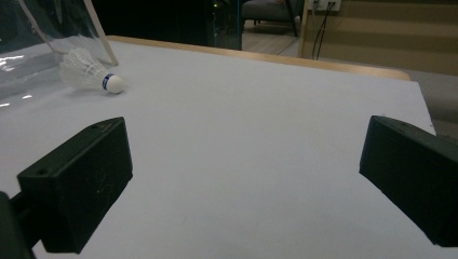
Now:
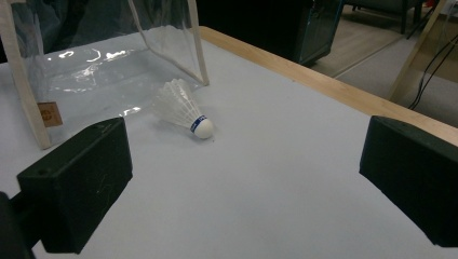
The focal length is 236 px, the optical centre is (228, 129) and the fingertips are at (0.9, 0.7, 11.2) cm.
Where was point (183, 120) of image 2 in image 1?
[94, 82]
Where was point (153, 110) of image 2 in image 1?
[66, 85]
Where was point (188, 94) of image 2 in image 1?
[94, 59]
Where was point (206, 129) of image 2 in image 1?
[117, 82]
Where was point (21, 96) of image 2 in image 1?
out of view
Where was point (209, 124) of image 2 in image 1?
[118, 79]
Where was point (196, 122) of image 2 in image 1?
[105, 78]
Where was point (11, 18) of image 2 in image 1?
out of view
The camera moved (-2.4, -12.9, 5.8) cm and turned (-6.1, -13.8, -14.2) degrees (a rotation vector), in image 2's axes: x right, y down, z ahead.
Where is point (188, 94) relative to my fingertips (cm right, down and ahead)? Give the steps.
Same point in image 1: (94, 59)
Lens distortion: small
With the camera's turn undone = (94, 59) rotated by (6.1, 13.8, 14.2) degrees = (179, 16)
Shift in y = 16 − 94 = -78 px
Pixels from centre = 16 − 129 = -113 px
Depth = (focal length × move down − pixels from centre × move ahead) / shift = (236 × (-12.9) − (-113) × 5.8) / (-78) = (-3044.4 − (-655.4)) / (-78) = -2389 / (-78) = 30.6 cm
Right of the camera = (x − centre x) × depth / focal length = (188 − 228) × 30.6 / 236 = -5.2 cm
Down from the camera = (y − centre y) × depth / focal length = (94 − 129) × 30.6 / 236 = -4.5 cm
From the fingertips = (right, down, depth) − fingertips = (-5.2, -4.5, 30.6) − (0.9, 0.7, 11.2) = (-6.1, -5.2, 19.4) cm
Between the fingers? no
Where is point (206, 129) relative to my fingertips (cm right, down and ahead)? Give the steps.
Same point in image 1: (117, 82)
Lens distortion: small
With the camera's turn undone = (117, 82) rotated by (6.1, 13.8, 14.2) degrees = (195, 42)
Shift in y = 42 − 129 = -87 px
Pixels from centre = 42 − 129 = -87 px
Depth = (focal length × move down − pixels from centre × move ahead) / shift = (236 × (-12.9) − (-87) × 5.8) / (-87) = (-3044.4 − (-504.6)) / (-87) = -2539.8 / (-87) = 29.2 cm
Right of the camera = (x − centre x) × depth / focal length = (206 − 228) × 29.2 / 236 = -2.7 cm
Down from the camera = (y − centre y) × depth / focal length = (129 − 129) × 29.2 / 236 = 0.0 cm
From the fingertips = (right, down, depth) − fingertips = (-2.7, 0.0, 29.2) − (0.9, 0.7, 11.2) = (-3.6, -0.7, 18.0) cm
Between the fingers? no
